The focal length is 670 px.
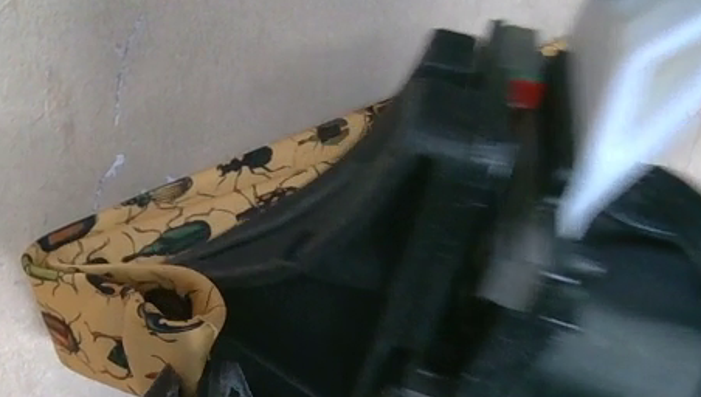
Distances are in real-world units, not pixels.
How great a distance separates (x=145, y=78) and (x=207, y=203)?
4.6 centimetres

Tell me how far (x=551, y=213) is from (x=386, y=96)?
166mm

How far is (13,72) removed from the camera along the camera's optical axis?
0.19 metres

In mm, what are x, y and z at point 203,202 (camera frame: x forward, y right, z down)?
(219, -49, 1)

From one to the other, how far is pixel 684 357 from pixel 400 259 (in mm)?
55

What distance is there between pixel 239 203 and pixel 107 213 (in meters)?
0.04

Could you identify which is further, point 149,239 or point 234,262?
point 149,239

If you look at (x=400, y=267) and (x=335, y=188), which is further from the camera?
(x=335, y=188)

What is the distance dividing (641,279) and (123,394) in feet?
0.56

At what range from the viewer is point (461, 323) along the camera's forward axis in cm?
13.0

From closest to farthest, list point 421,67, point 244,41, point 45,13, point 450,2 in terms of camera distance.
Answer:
point 421,67 → point 45,13 → point 244,41 → point 450,2

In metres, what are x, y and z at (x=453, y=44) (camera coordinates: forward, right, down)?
(0.143, 0.020, -0.031)

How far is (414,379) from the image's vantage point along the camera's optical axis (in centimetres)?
13.1

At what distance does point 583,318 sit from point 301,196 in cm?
6.6

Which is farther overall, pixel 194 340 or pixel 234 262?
pixel 234 262

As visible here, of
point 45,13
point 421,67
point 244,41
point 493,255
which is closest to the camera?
point 493,255

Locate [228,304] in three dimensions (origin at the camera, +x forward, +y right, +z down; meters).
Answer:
(0.156, -0.029, 0.025)

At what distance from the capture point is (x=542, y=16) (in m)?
0.32

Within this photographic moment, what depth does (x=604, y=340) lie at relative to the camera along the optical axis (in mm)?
130

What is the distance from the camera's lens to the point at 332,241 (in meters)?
0.13

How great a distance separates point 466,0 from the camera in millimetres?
290

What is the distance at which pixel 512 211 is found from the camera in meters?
0.12

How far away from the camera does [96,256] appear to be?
193 millimetres
